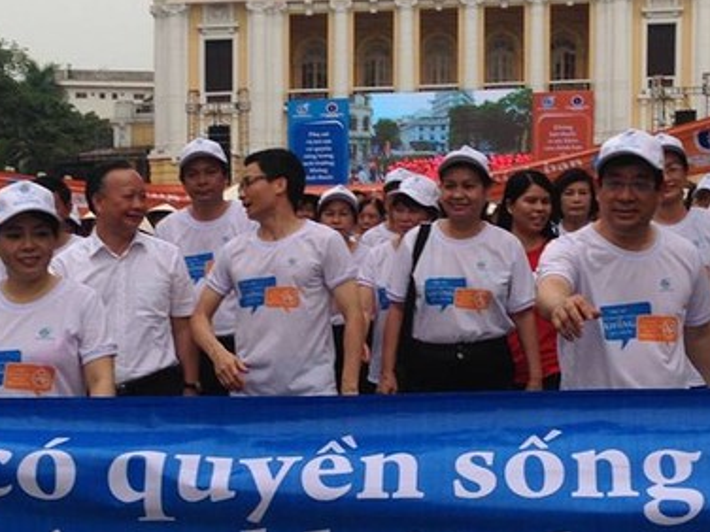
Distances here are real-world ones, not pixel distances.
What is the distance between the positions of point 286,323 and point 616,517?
2.19m

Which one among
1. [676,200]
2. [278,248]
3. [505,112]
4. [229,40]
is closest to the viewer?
[278,248]

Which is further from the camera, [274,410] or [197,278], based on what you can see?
[197,278]

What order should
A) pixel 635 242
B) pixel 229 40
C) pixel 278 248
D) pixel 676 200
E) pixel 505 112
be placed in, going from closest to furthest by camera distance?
1. pixel 635 242
2. pixel 278 248
3. pixel 676 200
4. pixel 505 112
5. pixel 229 40

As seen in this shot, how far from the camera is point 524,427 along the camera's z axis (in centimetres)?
341

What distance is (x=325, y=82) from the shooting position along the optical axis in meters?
76.1

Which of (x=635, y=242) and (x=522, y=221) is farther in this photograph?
(x=522, y=221)

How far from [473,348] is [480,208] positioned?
54 centimetres

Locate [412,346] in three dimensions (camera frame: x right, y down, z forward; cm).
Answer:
(22, 31, 542)

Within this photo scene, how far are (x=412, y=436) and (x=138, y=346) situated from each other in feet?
6.85

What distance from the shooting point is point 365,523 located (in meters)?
3.35

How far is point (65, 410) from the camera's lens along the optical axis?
347 cm

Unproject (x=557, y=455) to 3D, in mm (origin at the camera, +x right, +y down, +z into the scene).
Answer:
(494, 461, 3370)

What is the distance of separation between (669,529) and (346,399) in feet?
2.74

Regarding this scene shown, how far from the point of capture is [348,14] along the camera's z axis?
72890mm

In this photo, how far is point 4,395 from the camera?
3.96 meters

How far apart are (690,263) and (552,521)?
3.84 ft

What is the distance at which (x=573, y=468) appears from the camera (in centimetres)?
336

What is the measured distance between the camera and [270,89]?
237ft

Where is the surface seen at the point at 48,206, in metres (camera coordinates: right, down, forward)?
(-0.89, -0.17, 4.08)

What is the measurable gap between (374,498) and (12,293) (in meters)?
1.37

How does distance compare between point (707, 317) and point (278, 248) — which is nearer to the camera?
point (707, 317)

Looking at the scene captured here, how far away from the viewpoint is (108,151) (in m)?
72.2
